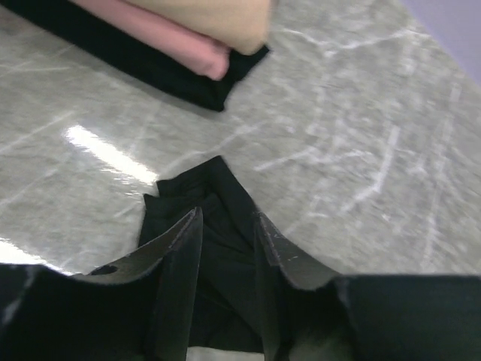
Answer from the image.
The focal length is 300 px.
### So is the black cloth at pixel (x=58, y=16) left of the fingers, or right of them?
left

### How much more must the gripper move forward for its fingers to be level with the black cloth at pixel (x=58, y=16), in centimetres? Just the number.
16.0

